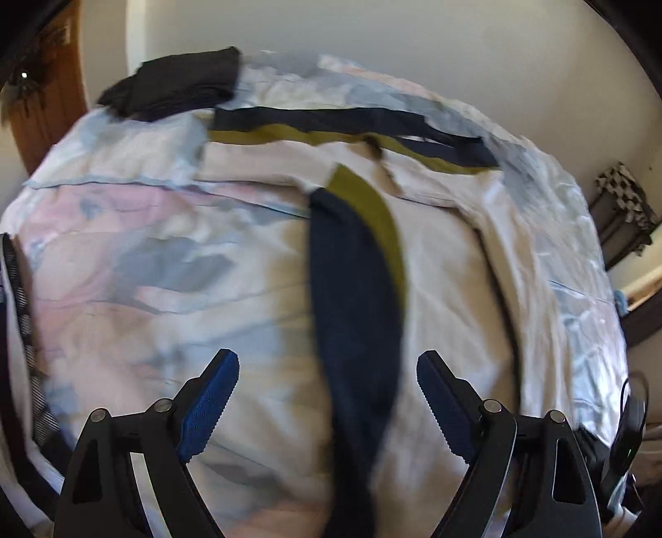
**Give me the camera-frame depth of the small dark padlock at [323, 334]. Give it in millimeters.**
not in the image

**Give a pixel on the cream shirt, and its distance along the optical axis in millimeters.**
[446, 265], 291 millimetres

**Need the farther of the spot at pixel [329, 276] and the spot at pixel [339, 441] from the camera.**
the spot at pixel [329, 276]

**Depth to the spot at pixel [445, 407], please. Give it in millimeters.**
approx. 78 millimetres

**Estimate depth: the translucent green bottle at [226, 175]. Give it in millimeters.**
translucent green bottle not visible

